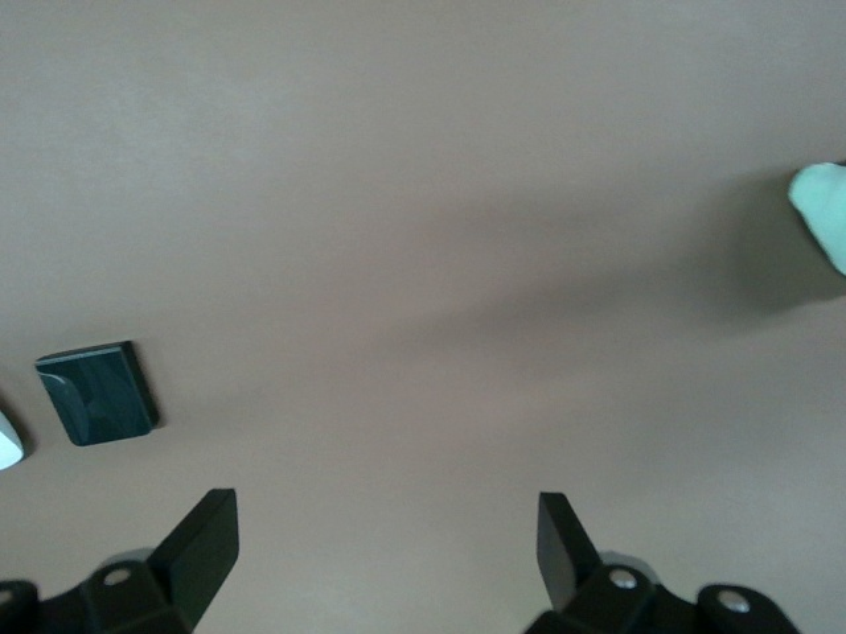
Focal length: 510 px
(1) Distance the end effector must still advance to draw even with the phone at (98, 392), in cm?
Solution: 26.4 centimetres forward.
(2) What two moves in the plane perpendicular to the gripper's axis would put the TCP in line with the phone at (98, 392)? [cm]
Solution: Move 26.3 centimetres to the left and 3.3 centimetres down.
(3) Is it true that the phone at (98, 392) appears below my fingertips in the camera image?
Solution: No.
